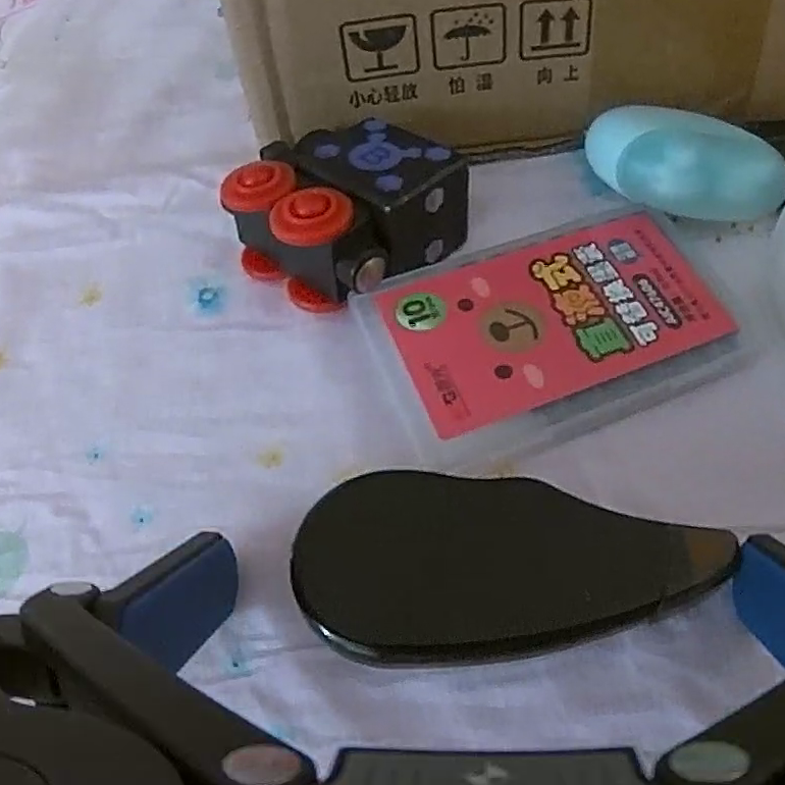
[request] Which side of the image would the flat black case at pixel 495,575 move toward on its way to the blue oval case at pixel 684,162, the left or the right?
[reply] right
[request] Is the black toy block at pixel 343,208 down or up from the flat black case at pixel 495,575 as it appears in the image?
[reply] up
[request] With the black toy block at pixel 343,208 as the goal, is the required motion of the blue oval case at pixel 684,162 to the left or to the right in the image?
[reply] left
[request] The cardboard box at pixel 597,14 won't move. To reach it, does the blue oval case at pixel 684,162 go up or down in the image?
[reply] up
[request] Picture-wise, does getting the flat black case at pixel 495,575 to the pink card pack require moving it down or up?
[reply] up
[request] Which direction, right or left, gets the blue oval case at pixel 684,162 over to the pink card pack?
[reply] left
